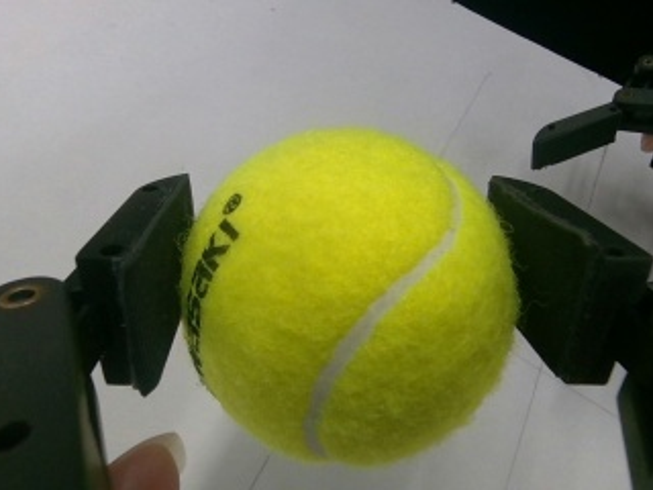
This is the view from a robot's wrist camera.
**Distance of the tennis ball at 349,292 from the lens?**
69 millimeters

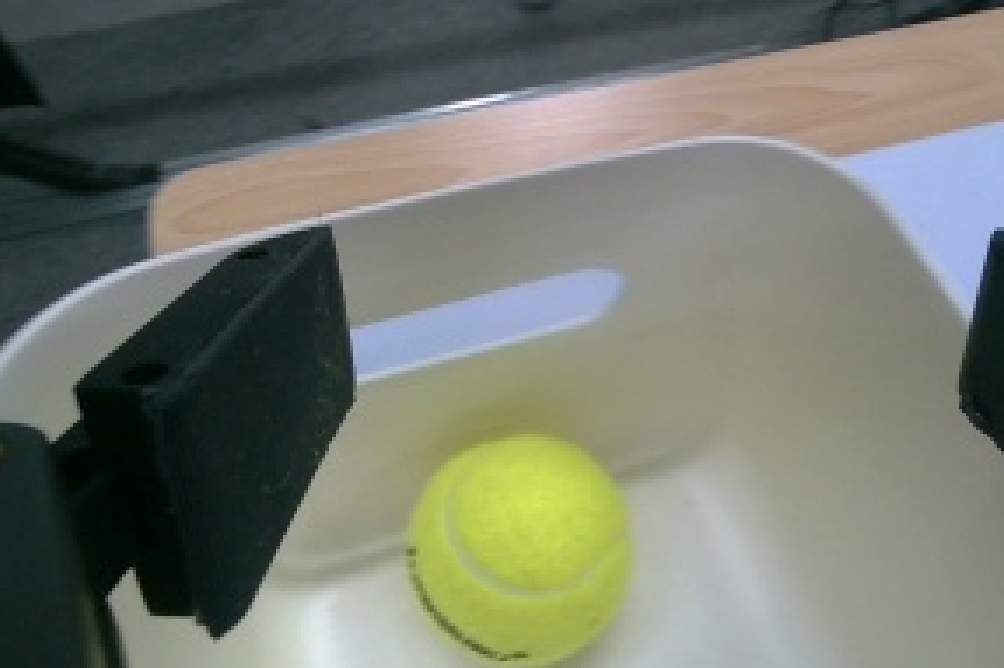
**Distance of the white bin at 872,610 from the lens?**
214 millimeters

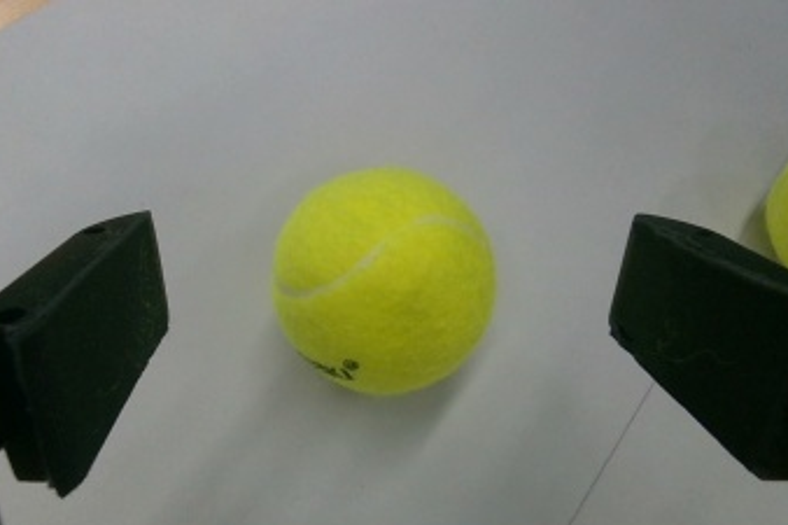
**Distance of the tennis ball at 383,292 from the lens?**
121 millimeters

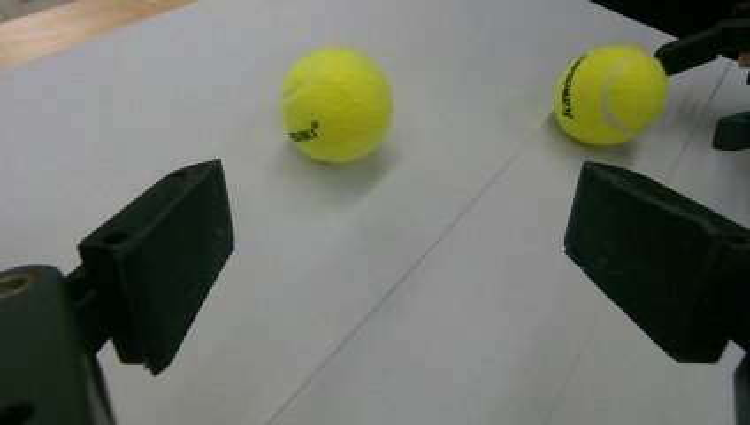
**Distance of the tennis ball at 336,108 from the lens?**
199 millimeters

